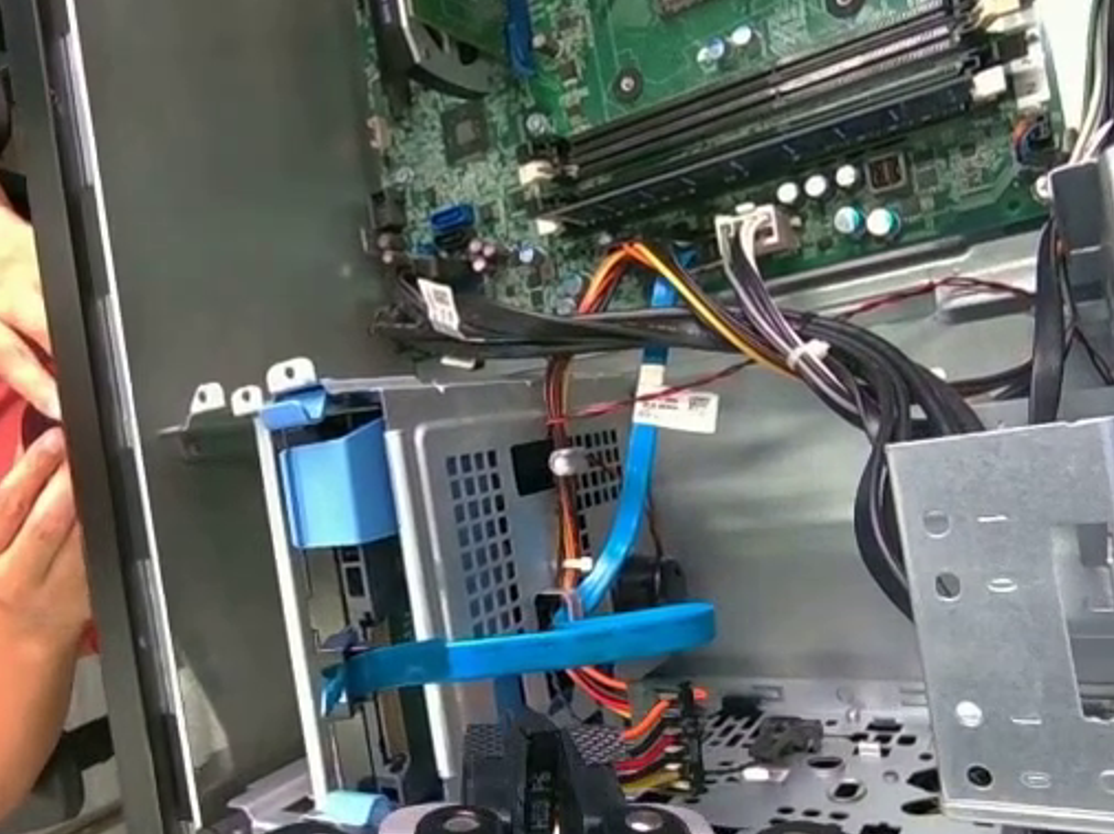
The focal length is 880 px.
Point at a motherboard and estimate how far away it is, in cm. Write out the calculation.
Position in the image: (604, 64)
Opposite edges: (370, 101), (1053, 101)
Size in the image = 1053 − 370 = 683 px
True size ≈ 25.5 cm
Distance = focal length × true size ÷ size in the image = 880 × 25.5 ÷ 683 = 32.9 cm
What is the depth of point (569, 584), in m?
0.272
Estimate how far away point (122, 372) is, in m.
0.248
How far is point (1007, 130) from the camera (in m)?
0.249
